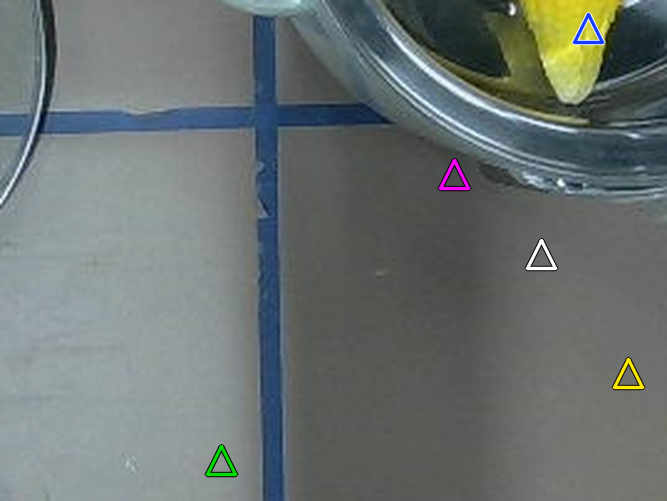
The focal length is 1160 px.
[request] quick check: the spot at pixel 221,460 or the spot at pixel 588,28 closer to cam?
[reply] spot at pixel 588,28
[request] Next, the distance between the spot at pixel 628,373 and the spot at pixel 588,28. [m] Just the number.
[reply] 0.193
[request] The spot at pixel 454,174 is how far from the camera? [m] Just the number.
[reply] 0.526
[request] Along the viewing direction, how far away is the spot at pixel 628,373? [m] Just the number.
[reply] 0.556
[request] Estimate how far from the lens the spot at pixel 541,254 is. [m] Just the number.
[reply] 0.539
